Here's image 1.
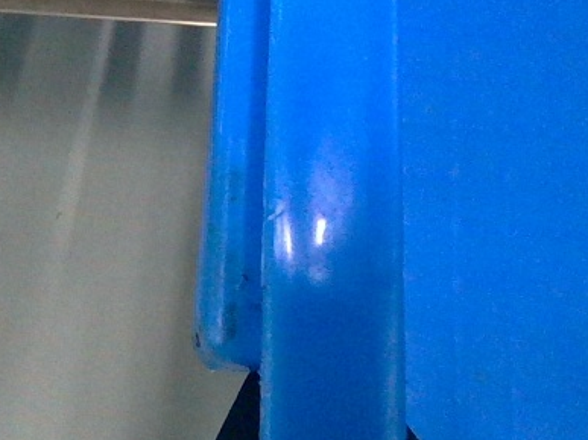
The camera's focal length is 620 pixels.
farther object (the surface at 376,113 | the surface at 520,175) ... surface at 520,175
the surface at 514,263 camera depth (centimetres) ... 23.4
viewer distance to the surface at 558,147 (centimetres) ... 25.4
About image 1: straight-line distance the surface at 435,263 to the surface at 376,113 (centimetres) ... 16.4
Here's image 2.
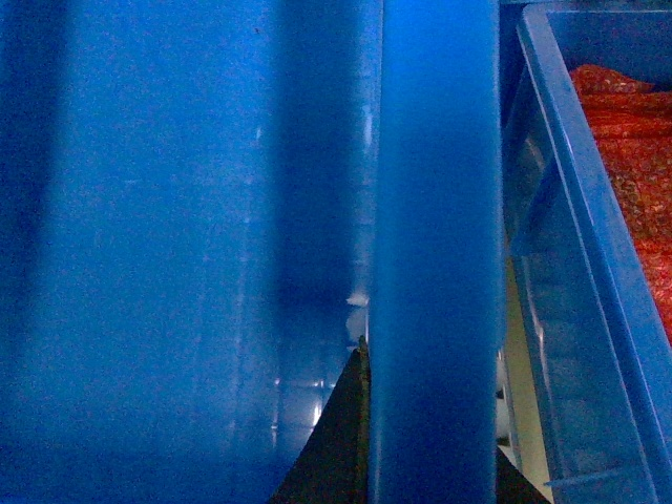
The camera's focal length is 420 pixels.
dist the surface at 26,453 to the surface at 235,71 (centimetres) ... 23.1
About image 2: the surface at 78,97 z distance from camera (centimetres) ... 24.9
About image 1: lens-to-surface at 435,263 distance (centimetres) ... 22.8
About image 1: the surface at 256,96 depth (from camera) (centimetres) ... 8.4
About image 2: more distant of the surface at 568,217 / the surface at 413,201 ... surface at 568,217
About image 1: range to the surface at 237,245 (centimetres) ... 8.3
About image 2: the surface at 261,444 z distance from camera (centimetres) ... 20.2
